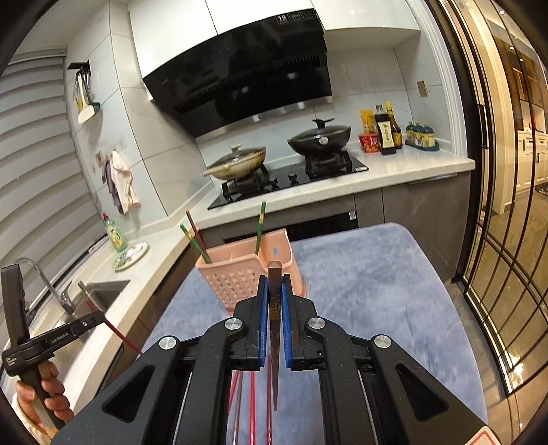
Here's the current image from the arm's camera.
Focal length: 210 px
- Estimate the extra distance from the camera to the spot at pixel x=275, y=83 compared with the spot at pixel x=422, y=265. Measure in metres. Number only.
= 0.570
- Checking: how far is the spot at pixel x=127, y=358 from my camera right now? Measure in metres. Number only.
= 0.396
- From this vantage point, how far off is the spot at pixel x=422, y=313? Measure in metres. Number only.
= 0.284
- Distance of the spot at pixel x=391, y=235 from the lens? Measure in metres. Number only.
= 0.498
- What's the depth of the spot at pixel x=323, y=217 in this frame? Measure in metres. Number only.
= 0.836
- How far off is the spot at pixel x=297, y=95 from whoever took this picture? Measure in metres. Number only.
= 1.010
